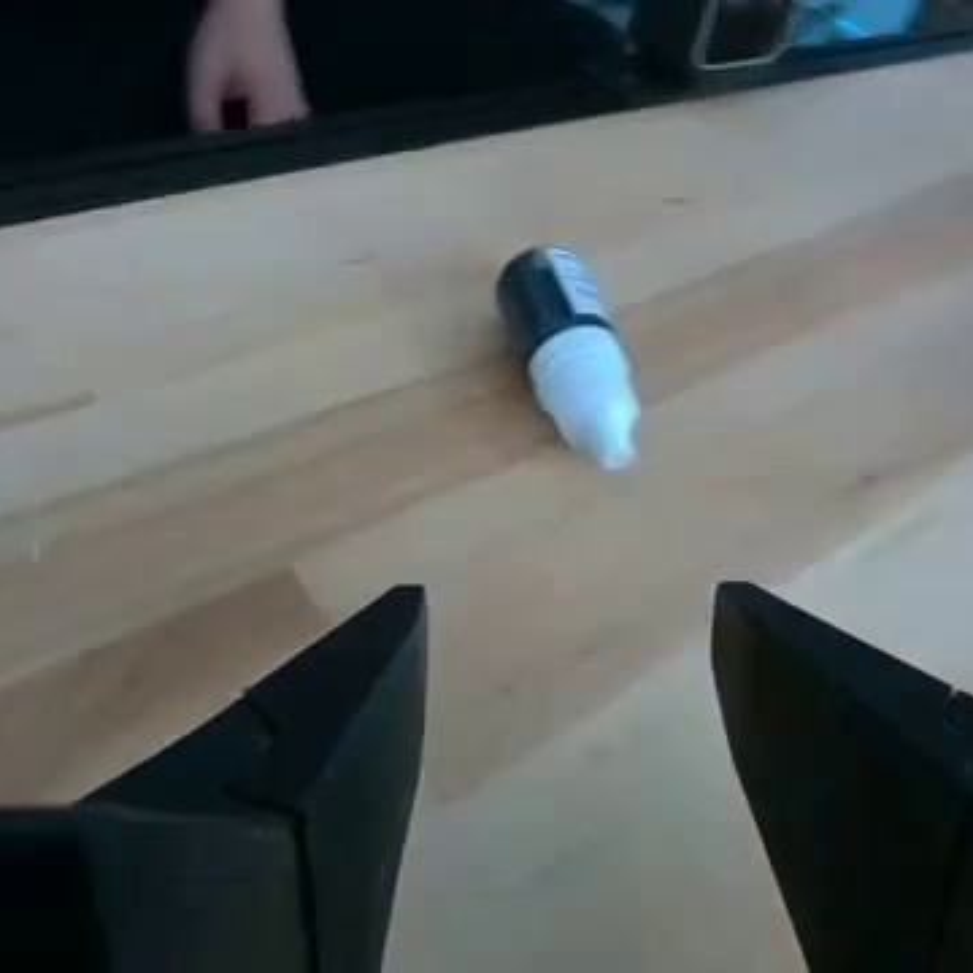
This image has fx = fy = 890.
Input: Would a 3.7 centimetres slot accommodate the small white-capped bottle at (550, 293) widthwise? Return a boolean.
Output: True
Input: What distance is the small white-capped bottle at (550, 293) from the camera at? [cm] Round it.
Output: 17 centimetres.
